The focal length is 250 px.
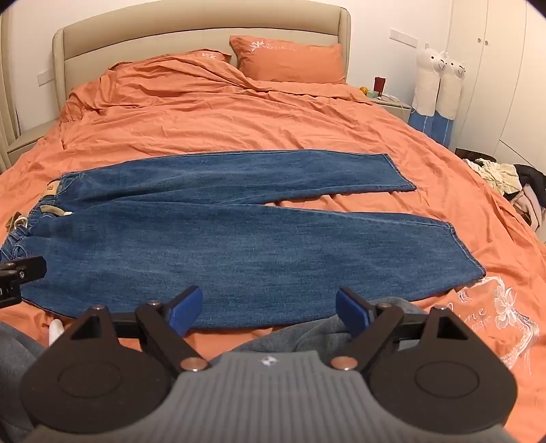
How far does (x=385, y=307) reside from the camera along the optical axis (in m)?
0.09

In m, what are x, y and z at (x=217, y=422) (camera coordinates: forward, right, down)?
(0.037, -0.010, 0.037)

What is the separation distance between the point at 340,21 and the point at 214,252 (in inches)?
68.96

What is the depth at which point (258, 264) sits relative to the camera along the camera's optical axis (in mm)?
347

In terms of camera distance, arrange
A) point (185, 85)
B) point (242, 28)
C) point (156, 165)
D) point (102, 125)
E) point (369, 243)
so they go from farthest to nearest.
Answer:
point (242, 28), point (185, 85), point (102, 125), point (156, 165), point (369, 243)

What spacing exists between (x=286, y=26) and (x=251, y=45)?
329mm

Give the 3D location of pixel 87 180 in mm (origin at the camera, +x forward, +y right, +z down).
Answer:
(466, -423, -112)

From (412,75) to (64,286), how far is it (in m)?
2.49

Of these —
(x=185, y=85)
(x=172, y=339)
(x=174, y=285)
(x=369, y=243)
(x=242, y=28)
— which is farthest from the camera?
(x=242, y=28)

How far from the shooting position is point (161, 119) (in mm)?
765

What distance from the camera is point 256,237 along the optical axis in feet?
1.28

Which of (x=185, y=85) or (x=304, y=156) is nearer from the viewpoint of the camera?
(x=304, y=156)

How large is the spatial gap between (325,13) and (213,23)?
725 mm

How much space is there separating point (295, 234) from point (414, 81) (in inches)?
86.35

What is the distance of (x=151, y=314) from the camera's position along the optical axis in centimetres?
7.7

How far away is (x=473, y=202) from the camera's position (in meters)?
0.51

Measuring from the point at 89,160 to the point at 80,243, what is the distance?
1.173 ft

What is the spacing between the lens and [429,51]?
1226mm

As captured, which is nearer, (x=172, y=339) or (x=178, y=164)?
(x=172, y=339)

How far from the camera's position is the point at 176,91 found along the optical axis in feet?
3.12

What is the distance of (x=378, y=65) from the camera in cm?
154.3

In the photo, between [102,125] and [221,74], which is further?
[221,74]

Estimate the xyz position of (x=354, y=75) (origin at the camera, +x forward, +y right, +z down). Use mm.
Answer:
(1560, 606, -1130)
